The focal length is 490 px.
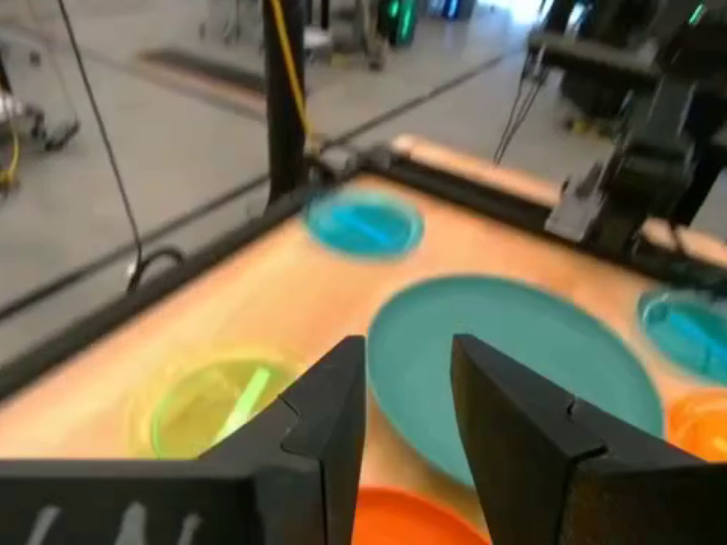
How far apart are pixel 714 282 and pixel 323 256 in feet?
1.610

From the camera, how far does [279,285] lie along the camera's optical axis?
53.4 centimetres

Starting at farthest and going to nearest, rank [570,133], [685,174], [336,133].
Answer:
[570,133] → [336,133] → [685,174]

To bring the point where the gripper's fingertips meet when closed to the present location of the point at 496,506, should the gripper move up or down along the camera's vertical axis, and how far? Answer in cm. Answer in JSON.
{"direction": "down", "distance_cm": 1.8}

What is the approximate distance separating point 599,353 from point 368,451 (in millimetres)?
255

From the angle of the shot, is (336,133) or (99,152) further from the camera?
(336,133)

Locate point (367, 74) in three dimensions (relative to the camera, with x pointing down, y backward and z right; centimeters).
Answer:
(-166.9, -415.0, 3.1)

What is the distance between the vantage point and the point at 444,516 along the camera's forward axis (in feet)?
1.055

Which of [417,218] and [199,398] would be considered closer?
[199,398]

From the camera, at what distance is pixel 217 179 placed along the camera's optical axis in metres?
2.489

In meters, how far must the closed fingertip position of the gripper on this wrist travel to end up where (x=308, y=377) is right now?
0.034

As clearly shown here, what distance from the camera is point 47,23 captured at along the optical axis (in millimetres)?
4092

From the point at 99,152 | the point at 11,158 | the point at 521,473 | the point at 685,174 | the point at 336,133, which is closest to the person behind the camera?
the point at 521,473

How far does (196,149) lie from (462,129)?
1786mm

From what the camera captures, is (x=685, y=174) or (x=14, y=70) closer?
(x=685, y=174)

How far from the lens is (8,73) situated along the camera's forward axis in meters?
3.130

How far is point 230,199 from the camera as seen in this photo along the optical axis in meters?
2.346

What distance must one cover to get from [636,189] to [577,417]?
0.617 m

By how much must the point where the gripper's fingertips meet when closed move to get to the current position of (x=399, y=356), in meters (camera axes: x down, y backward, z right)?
(0.060, -0.357, 0.024)

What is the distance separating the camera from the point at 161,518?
0.116 ft

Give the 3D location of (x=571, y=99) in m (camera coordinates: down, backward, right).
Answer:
(-1.421, -4.023, 1.706)

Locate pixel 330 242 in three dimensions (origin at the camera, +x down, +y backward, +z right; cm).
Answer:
(-3.7, -60.9, -4.0)

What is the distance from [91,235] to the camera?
197.5 cm

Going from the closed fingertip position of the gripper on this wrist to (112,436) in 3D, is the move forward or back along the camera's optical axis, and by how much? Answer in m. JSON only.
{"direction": "forward", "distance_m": 0.257}

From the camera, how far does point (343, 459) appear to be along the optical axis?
0.232ft

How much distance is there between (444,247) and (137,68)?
3797 millimetres

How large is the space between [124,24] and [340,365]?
5414mm
